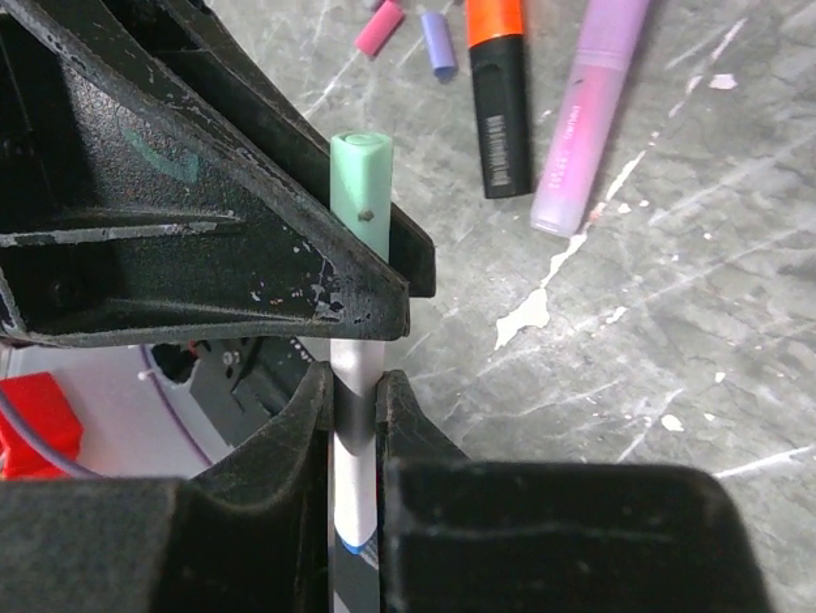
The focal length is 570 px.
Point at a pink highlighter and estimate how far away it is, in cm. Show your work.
Pixel: (603, 33)
Endpoints: (561, 105), (611, 120)
Size in the image = √((611 − 561)² + (120 − 105)²) = 52 px
Actual size ≈ 2.2 cm
Distance from the camera = focal length × actual size / size in the image = 570 × 2.2 / 52 = 24.1 cm
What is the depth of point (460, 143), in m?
0.298
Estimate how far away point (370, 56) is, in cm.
32.9
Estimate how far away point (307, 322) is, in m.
0.115
